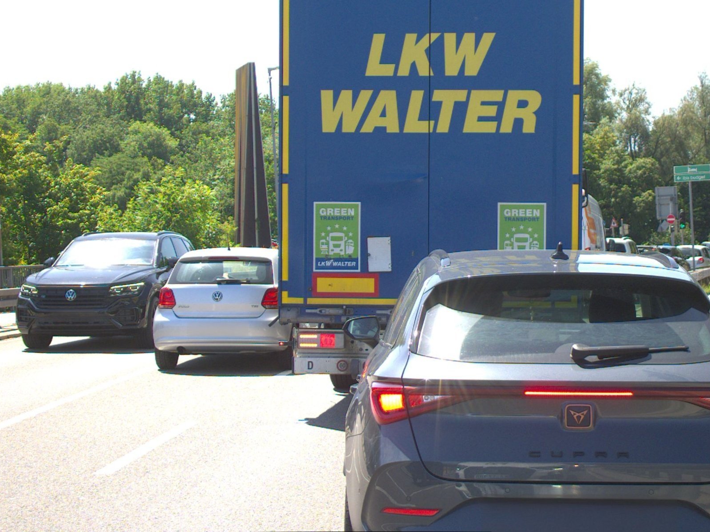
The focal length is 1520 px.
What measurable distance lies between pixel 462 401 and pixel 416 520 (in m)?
0.44

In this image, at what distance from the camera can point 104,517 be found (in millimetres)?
8415

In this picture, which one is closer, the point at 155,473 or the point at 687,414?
the point at 687,414

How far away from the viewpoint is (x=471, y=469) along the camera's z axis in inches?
209

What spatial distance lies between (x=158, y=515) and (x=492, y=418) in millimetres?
3570

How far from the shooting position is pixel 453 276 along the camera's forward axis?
5.89m

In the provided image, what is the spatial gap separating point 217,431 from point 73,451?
1553 millimetres

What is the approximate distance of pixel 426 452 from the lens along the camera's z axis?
17.6ft

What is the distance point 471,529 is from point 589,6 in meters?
7.95

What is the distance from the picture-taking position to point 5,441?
453 inches

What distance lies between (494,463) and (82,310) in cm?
1675

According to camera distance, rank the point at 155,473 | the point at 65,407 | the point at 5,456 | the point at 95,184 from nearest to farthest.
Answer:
the point at 155,473
the point at 5,456
the point at 65,407
the point at 95,184

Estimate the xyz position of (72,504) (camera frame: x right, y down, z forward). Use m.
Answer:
(-1.64, 1.38, 8.88)

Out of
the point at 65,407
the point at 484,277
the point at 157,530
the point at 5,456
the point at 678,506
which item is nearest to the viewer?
the point at 678,506

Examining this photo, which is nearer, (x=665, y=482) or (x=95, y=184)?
(x=665, y=482)

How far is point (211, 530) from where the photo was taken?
26.6 ft

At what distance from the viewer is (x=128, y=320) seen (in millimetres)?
21595

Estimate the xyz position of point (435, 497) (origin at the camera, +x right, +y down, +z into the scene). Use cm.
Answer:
(28, 81, 536)

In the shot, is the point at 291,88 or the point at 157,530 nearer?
the point at 157,530

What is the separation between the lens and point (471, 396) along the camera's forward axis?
17.5ft

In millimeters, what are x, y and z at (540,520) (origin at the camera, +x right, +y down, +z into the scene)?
(643, 876, 5259)

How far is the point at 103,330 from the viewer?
2161 centimetres

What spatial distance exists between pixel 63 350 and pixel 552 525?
17103 millimetres
